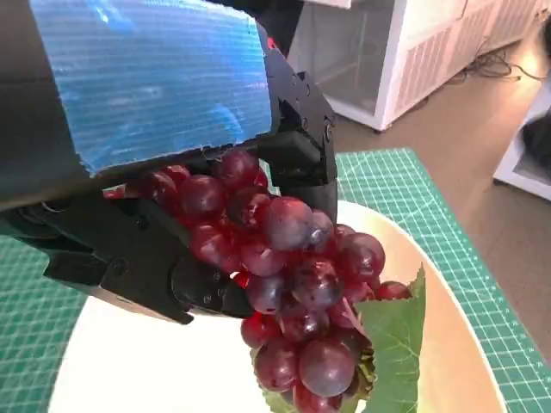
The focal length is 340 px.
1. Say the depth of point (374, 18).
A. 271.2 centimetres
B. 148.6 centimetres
B
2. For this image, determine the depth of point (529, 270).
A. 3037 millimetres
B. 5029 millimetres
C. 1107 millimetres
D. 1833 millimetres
C
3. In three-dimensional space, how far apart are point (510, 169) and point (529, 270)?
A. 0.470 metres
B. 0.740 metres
A
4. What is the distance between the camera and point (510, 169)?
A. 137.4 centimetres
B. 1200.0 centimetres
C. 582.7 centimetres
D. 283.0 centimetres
A
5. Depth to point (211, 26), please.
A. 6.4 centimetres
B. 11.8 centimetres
A
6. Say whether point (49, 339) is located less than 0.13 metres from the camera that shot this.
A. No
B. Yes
A
